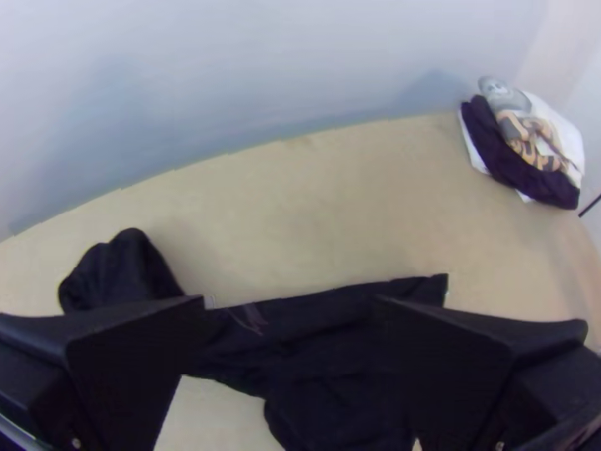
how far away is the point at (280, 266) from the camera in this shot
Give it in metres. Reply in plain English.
The point at (280, 266) has a depth from the camera of 0.337 metres.
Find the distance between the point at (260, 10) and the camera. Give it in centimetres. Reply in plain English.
The point at (260, 10) is at a depth of 34.9 centimetres.
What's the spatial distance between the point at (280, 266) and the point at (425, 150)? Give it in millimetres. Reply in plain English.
The vector from the point at (280, 266) to the point at (425, 150) has a length of 340 millimetres.
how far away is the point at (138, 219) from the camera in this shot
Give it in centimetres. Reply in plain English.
The distance between the lens and the point at (138, 219) is 34.7 centimetres.
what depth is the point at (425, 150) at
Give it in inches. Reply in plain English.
The z-distance from the camera to the point at (425, 150) is 18.7 inches.
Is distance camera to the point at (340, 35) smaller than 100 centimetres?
Yes
